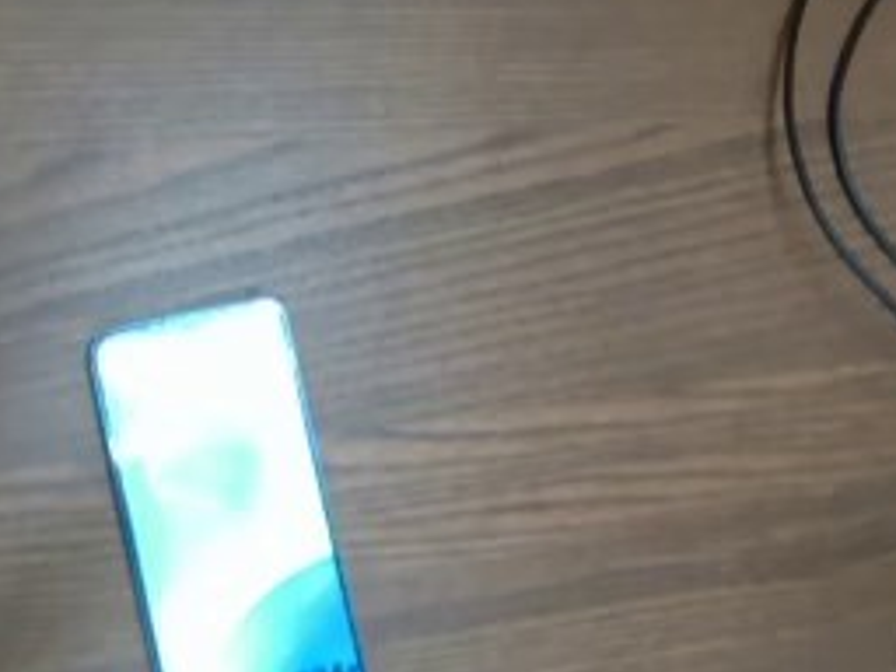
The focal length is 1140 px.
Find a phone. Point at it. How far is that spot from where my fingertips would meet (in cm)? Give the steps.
Where the fingertips would meet: pixel (377, 649), depth ≈ 9.5 cm
Phone: pixel (201, 400), depth ≈ 43.0 cm
Ahead = object depth - fingertip depth = 43.0 - 9.5 = 33.5 cm
Right of the fingertips ≈ -7.0 cm
Down from the fingertips ≈ 2.4 cm
Total distance = √(ahead² + right² + down²) = √(33.5² + (-7.0)² + 2.4²) = 34.3 cm
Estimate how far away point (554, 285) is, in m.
0.492
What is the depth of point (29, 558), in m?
0.411
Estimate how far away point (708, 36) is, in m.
0.537
